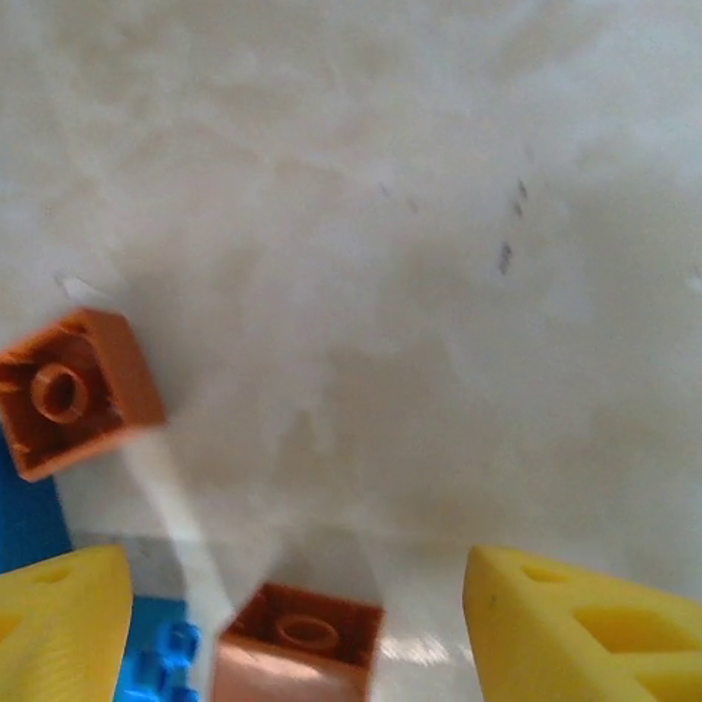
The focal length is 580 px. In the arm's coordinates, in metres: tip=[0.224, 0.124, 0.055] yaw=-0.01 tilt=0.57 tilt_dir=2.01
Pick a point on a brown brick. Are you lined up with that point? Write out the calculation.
Brown brick: pixel (297, 644)
Going straight down, the gripper lands at: (350, 512)
Offset right in the image ≈ -0.008 m
Offset up in the image ≈ -0.025 m
Image right, in the arm's axes = (cos(yaw), sin(yaw)) = (cos(-0.01), sin(-0.01)) = (1.000, -0.010)
Image up, in the arm's axes = (-sin(yaw), cos(yaw)) = (0.010, 1.000)
Move = offset right × image right + offset up × image up = -0.008 × (1.000, -0.010) + (-0.025) × (0.010, 1.000) = (-0.008, -0.025) m
New position = tip + move = (0.224, 0.124) + (-0.008, -0.025) = (0.216, 0.099) m
Length of the move = √((-0.008)² + (-0.025)²) = 0.026 m
Lined up (within 0.02 m)? 0.026 ≥ 0.02, so no
